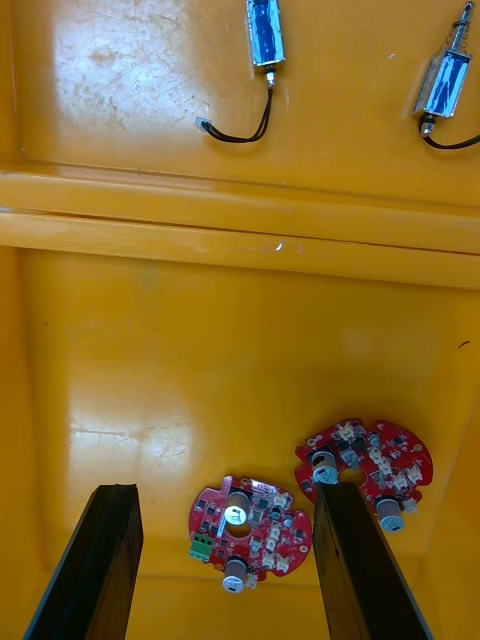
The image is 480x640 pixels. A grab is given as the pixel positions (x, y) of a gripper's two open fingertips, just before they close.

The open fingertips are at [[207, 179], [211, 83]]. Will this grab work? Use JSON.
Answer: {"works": true}

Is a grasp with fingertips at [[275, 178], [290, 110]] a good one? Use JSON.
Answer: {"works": false, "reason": "misses"}

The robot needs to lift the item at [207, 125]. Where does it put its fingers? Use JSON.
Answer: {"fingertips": [[229, 165], [234, 108]]}

